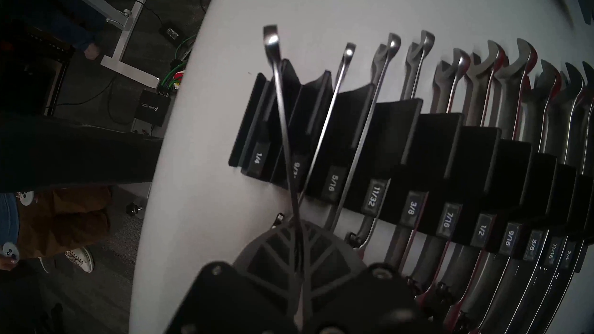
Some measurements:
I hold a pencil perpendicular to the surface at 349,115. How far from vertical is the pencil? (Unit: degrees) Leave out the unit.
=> 38
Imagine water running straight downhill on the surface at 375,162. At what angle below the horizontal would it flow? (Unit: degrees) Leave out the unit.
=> 34
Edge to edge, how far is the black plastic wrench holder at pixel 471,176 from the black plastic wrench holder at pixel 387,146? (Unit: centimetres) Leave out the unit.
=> 2
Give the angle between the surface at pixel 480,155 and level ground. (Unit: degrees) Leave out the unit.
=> 42
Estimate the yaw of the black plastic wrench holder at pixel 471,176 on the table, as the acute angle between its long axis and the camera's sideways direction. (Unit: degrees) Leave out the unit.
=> 77
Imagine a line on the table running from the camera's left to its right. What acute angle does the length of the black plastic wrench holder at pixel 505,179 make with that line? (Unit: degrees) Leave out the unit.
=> 78
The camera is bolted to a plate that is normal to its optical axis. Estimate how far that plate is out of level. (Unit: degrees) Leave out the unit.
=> 5
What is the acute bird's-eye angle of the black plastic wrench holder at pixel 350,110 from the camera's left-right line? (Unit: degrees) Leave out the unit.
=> 72
